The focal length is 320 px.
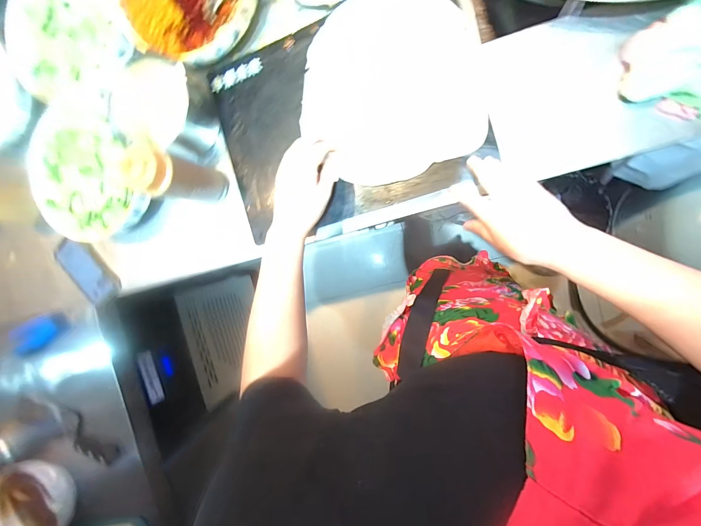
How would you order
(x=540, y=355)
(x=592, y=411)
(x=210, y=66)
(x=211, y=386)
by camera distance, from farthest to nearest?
(x=211, y=386) → (x=210, y=66) → (x=540, y=355) → (x=592, y=411)

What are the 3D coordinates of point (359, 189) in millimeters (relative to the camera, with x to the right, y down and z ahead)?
(15, -113, 496)

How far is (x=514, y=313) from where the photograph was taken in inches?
16.37

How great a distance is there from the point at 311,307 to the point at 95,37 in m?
1.027

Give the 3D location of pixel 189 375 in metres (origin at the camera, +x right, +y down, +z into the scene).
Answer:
(-0.422, 0.296, 0.852)

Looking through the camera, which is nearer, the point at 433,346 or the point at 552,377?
the point at 552,377

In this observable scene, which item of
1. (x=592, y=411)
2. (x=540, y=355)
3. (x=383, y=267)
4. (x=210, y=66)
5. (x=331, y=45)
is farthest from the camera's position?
(x=383, y=267)

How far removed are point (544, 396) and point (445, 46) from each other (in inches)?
19.31

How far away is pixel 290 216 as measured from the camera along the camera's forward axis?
1.378 ft

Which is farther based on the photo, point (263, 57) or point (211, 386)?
point (211, 386)

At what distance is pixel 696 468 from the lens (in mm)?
177

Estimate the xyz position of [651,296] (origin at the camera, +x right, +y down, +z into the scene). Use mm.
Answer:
(265, 29, 285)

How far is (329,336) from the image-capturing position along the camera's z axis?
1.385m

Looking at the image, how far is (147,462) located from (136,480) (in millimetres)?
43

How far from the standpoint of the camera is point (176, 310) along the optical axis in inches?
33.56

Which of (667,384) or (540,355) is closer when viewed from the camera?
(540,355)

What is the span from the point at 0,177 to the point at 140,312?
0.368 m

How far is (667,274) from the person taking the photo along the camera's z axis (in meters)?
0.282

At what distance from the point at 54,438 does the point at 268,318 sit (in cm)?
67.2

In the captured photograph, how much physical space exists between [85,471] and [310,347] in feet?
2.626

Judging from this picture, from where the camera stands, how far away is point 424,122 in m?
0.510

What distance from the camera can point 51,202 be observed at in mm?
579

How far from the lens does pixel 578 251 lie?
0.332 meters
